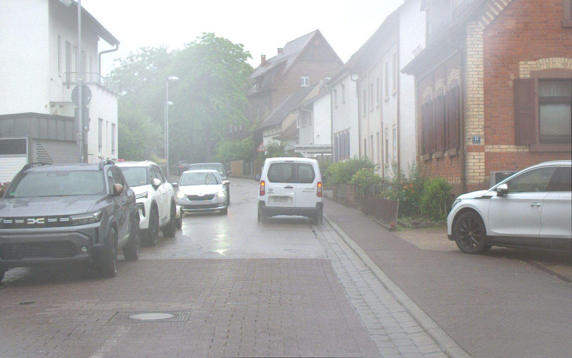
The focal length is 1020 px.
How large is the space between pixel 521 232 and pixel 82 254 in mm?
6943

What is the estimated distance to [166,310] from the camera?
1127 cm

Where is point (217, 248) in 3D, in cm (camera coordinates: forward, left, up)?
(1939, 125, -138)

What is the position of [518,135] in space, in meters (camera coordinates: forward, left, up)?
(23.75, -5.45, 0.92)

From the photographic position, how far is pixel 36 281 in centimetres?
1460

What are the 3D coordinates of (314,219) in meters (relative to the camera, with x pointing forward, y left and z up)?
(27.70, -0.83, -1.18)

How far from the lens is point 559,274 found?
49.5 feet

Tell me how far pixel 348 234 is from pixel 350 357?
14.7m

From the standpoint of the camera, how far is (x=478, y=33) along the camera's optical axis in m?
23.7

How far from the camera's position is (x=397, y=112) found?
133ft

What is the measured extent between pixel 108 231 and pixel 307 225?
46.4 feet

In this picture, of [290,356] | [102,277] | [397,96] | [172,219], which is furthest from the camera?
[397,96]

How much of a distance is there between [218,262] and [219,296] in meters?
4.05

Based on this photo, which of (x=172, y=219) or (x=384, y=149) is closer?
(x=172, y=219)

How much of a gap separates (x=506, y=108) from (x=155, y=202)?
29.6 ft

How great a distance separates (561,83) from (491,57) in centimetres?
179

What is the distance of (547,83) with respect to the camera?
2388cm

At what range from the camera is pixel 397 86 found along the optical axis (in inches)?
1584

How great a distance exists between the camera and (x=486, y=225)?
16.9 metres

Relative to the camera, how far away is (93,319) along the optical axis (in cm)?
1043

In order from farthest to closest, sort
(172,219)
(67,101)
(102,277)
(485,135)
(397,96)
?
(397,96)
(67,101)
(485,135)
(172,219)
(102,277)

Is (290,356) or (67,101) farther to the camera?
(67,101)
